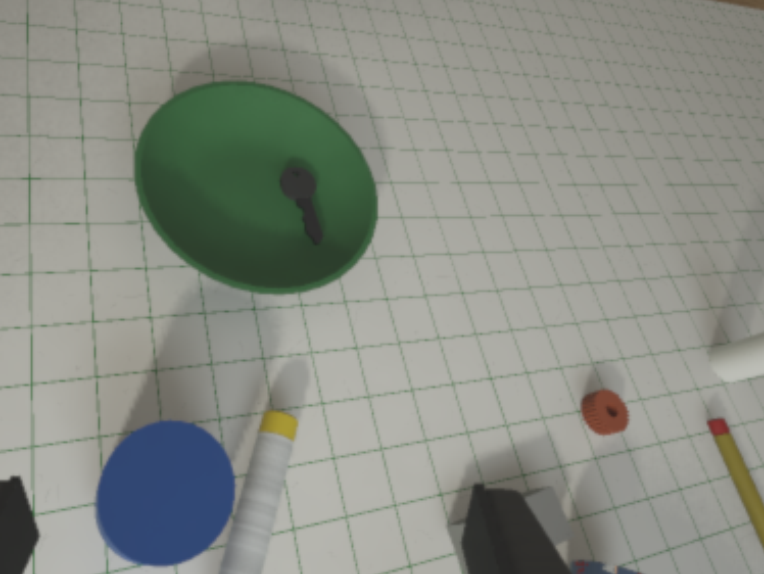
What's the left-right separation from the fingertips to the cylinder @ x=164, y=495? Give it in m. left by 0.035 meters
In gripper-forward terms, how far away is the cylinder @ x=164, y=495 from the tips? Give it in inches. 2.2 inches
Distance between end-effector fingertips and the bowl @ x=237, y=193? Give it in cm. 19.6 centimeters
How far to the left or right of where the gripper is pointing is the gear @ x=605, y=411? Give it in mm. right by 159 millimeters
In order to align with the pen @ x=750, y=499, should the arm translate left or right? right
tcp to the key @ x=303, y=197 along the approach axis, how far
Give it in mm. 197 millimeters
